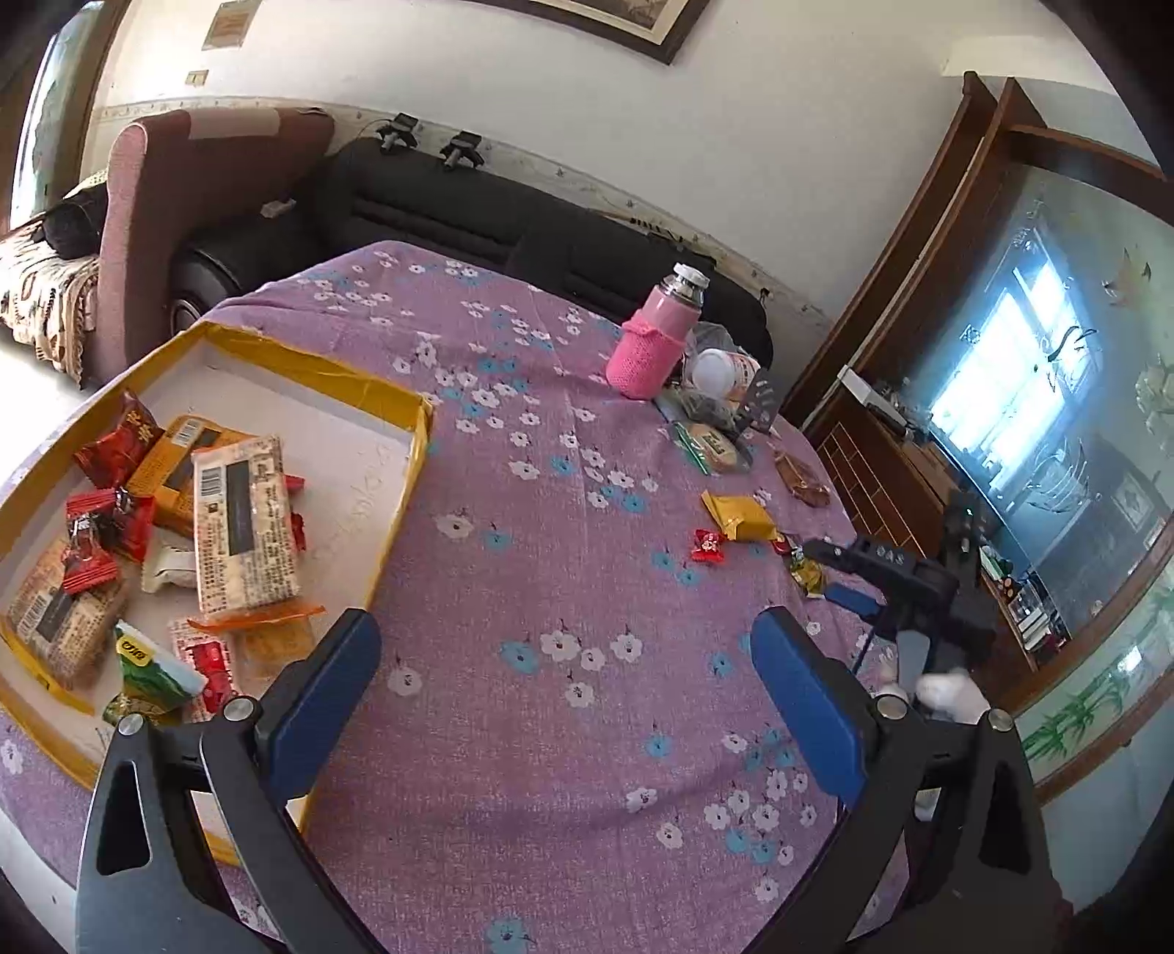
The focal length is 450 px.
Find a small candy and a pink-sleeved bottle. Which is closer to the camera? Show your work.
Small candy: at (706, 541), depth ≈ 41.0 cm
Pink-sleeved bottle: at (650, 349), depth ≈ 54.0 cm
Compare the depths: 41.0 < 54.0
Closer: small candy
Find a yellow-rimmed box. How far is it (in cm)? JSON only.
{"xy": [352, 432], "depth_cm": 32.2}
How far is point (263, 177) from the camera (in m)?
1.01
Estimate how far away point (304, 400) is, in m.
0.31
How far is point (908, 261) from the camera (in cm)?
123.3
